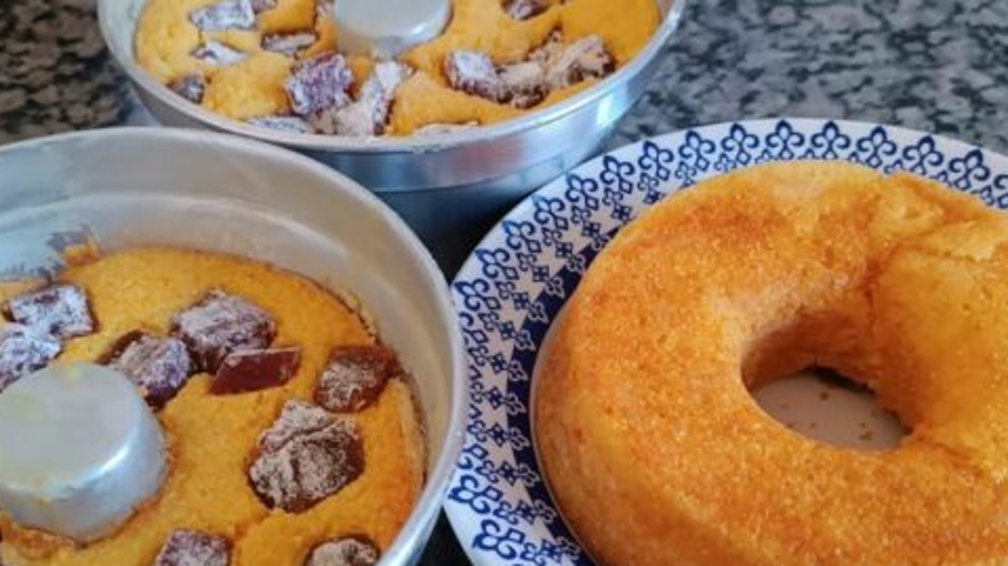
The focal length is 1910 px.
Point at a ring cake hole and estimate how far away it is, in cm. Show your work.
Position in the image: (830, 409)
Endpoints: (754, 388), (903, 434)
Size in pixels = √((903 − 754)² + (434 − 388)²) = 156 px
True size ≈ 5.0 cm
Distance = focal length × true size / size in pixels = 1910 × 5.0 / 156 = 61.2 cm
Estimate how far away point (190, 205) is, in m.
0.607
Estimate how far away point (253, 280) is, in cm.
60.5
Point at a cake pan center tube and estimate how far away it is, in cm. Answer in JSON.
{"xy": [70, 451], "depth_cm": 52.8}
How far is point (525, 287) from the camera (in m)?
0.628
